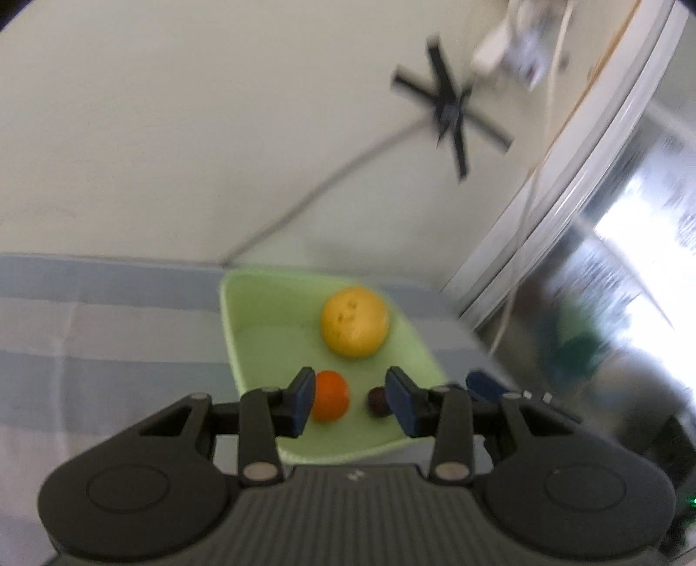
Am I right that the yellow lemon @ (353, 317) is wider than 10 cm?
no
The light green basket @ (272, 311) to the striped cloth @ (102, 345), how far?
15.2 cm
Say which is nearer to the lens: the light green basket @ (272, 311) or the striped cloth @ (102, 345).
the striped cloth
